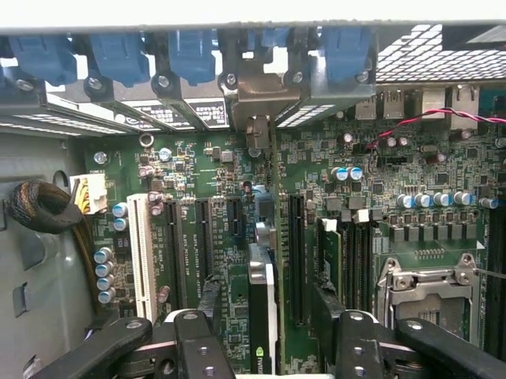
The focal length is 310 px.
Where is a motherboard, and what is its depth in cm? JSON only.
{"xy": [382, 225], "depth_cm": 21.5}
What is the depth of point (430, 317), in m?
0.22
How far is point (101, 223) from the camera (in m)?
0.21
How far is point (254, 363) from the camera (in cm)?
14.9
